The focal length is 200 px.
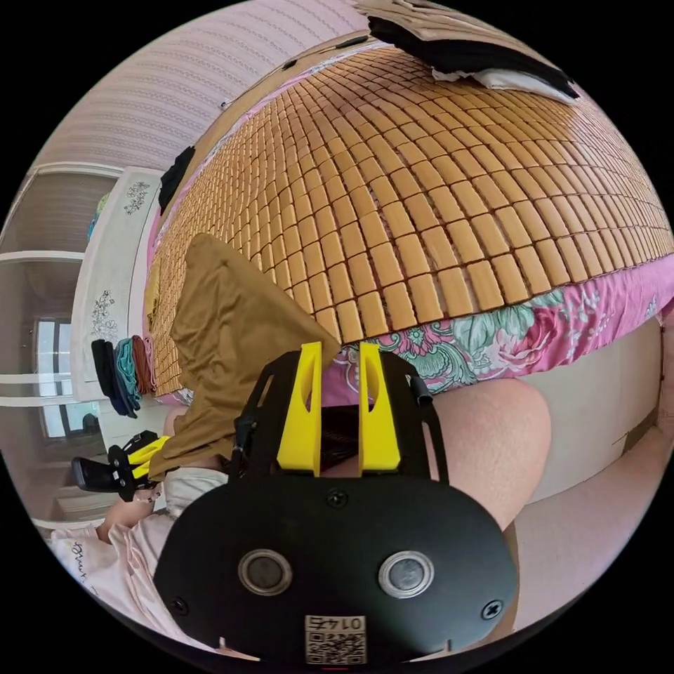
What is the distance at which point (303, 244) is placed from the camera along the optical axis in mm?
190

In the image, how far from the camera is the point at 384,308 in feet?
0.502

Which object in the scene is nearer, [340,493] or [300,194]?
[340,493]

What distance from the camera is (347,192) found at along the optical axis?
16.4 cm

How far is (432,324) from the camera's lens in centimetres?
13.7

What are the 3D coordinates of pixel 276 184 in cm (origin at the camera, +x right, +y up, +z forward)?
(-8.8, 22.7, 21.6)

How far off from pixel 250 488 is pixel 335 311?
15.1cm

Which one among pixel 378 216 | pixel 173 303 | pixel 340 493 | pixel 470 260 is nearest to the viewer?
pixel 340 493

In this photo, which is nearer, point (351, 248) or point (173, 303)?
point (351, 248)

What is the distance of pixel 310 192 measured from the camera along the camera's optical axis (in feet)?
0.605

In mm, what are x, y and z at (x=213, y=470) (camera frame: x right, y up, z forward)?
(-243, -243, 290)

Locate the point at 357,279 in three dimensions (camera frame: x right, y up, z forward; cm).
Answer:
(1.7, 5.6, 16.1)

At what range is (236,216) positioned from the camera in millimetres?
266

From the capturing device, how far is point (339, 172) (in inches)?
6.62

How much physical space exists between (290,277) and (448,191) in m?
0.174

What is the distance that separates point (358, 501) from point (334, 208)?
221mm

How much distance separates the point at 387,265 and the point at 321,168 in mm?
158

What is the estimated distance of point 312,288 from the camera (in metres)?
0.186

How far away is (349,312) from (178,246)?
0.626 metres

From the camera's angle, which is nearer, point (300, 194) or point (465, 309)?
point (465, 309)

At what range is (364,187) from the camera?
0.502 feet

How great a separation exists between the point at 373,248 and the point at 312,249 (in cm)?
6.5

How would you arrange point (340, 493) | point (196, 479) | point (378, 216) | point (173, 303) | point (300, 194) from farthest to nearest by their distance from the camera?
1. point (173, 303)
2. point (196, 479)
3. point (300, 194)
4. point (378, 216)
5. point (340, 493)
